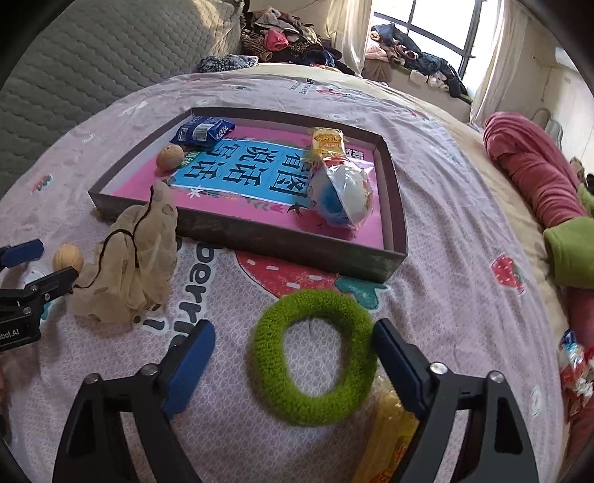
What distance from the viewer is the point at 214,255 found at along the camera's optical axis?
0.551 ft

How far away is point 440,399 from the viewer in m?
0.051

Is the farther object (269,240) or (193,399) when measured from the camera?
(269,240)

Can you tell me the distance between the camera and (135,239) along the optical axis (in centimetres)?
10.7

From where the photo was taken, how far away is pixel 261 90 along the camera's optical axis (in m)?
0.434

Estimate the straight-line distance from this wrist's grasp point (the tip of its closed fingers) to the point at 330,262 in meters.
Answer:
0.054

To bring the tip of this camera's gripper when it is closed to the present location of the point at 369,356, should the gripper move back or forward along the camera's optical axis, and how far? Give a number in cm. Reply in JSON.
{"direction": "back", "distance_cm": 2.1}

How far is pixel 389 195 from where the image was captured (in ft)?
0.699

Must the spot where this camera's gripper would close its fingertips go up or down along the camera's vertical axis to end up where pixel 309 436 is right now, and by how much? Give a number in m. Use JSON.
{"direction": "down", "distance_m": 0.055}

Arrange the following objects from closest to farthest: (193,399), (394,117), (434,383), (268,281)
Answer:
(434,383), (193,399), (268,281), (394,117)

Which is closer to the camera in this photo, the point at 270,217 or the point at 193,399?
the point at 193,399

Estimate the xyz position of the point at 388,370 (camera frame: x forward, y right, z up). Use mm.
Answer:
(87, 42, -50)

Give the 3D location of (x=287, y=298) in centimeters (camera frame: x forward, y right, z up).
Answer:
(12.9, -0.4, -2.2)

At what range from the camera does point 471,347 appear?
13.2 centimetres

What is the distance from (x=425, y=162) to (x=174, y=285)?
0.388 meters

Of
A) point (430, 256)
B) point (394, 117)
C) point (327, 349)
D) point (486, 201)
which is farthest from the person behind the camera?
point (394, 117)

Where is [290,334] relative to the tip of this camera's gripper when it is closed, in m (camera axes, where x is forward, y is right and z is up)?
(0.004, -0.004, -0.009)

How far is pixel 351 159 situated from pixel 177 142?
9.25 inches

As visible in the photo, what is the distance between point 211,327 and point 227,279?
0.174 ft

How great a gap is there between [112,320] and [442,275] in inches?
9.97

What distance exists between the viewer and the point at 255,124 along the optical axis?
0.298 m

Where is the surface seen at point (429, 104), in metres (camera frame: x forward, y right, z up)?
(0.977, 0.829, 0.953)

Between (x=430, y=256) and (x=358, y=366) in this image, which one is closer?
(x=358, y=366)

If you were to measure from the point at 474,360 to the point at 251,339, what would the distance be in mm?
170

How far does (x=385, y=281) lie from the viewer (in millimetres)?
169

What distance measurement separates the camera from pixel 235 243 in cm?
16.8

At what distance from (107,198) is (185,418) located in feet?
0.642
